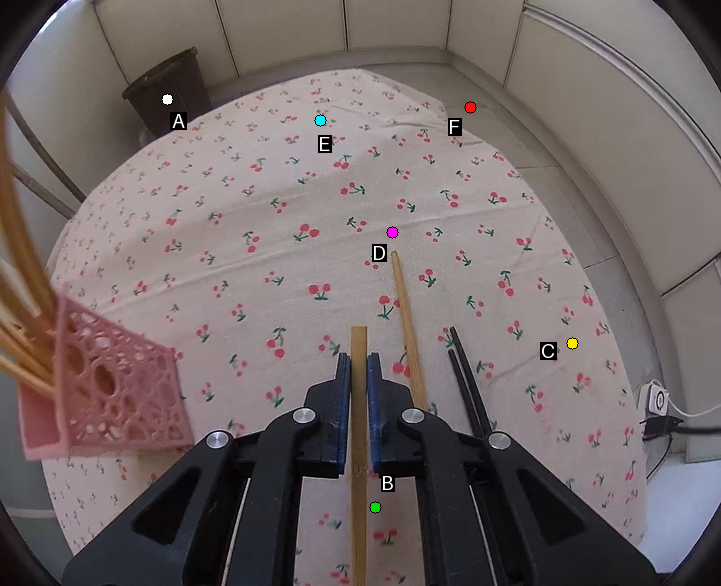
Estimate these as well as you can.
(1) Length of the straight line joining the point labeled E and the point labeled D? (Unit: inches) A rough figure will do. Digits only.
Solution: 6
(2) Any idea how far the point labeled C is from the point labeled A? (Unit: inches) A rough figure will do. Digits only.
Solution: 37
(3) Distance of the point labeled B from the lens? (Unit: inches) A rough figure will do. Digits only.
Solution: 5
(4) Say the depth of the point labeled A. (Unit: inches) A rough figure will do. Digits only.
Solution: 19
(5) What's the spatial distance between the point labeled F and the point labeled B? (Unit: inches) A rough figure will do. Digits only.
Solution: 38
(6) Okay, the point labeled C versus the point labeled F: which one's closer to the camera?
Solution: point labeled C
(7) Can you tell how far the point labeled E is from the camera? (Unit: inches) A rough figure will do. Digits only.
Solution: 9
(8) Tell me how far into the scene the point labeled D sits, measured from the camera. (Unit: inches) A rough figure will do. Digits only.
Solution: 7
